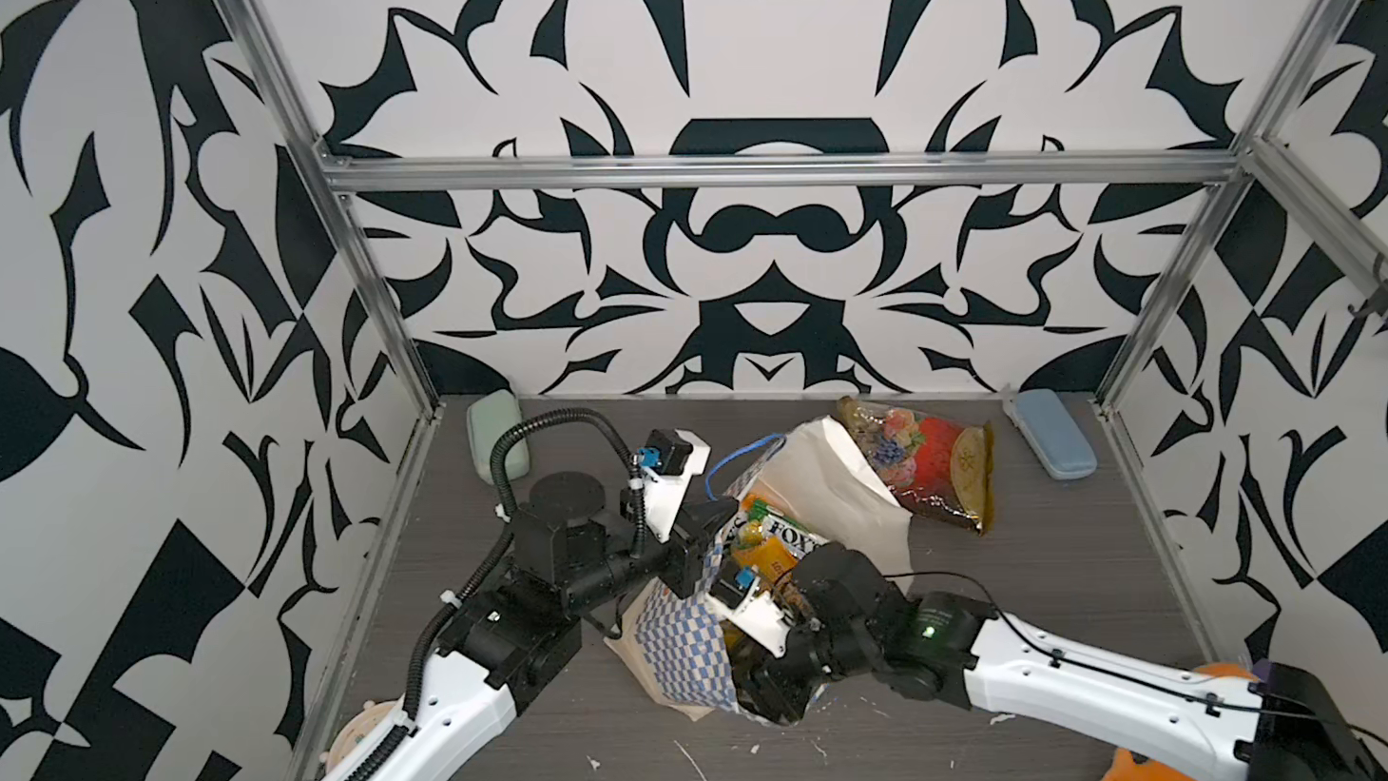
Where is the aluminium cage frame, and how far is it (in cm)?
(1231, 168), 93.8 cm
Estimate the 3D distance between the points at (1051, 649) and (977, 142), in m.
0.71
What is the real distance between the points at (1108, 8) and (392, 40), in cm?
82.9
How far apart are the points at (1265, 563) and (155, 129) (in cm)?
133.3
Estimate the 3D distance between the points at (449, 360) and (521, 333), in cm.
14.5
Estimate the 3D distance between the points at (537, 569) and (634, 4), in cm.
66.4
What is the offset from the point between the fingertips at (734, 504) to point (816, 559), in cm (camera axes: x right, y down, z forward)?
7.0, 4.2, -9.4
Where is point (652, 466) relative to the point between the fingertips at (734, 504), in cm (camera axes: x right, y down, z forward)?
-6.6, -3.6, -11.4
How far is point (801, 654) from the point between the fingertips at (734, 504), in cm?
15.6
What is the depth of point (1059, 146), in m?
0.95
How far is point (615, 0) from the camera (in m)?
0.81
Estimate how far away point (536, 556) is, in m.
0.53
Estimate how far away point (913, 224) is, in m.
1.04
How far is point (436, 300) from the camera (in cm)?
113.1
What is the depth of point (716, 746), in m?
0.86
